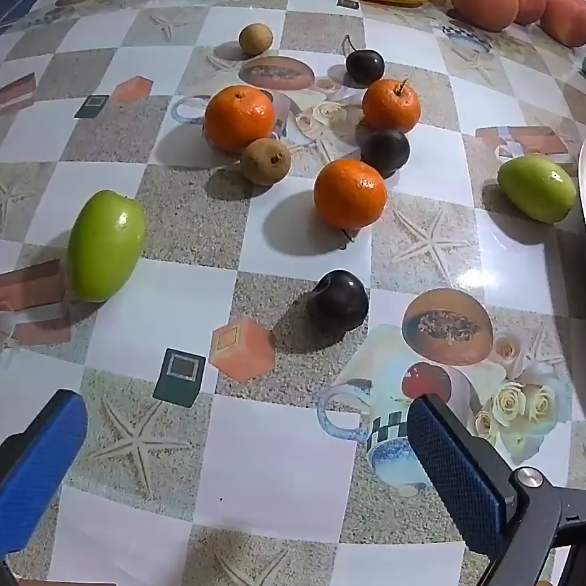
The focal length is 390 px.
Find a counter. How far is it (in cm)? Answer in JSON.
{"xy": [275, 454], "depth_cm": 15.8}
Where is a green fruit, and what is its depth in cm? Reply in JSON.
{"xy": [105, 244], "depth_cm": 16.8}
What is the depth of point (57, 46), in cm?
28.0
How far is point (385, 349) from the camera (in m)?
0.174
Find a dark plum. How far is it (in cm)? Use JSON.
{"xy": [339, 300], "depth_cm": 16.3}
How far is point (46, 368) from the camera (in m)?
0.178
